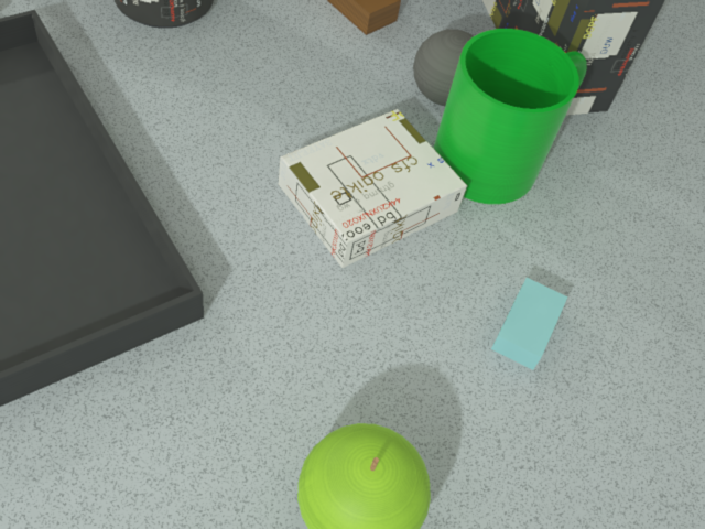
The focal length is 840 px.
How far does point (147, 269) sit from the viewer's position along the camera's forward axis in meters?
0.490

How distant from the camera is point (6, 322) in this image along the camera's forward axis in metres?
0.460

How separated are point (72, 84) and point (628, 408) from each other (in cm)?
39.7

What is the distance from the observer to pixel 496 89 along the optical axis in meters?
0.566

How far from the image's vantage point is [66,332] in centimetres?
46.1

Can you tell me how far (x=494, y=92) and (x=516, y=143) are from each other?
2.93 inches

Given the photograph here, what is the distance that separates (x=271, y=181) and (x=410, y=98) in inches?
5.10

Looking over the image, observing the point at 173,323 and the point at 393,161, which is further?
the point at 393,161

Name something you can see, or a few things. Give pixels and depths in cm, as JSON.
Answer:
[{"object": "box", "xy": [370, 186], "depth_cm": 51.4}, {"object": "block", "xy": [530, 323], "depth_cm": 48.6}, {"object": "mug", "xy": [496, 130], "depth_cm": 50.1}]

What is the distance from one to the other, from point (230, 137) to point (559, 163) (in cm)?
22.8

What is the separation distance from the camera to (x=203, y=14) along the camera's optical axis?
619 mm

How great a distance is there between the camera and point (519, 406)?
0.473 metres

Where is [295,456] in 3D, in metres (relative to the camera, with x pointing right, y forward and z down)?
(-0.030, 0.439, 0.101)

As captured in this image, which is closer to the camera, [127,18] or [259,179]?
[259,179]

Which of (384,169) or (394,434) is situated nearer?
(394,434)

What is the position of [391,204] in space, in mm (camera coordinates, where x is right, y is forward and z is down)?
(24, 508, -37)

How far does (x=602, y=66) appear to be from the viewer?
57.7cm

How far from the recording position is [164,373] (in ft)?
1.501
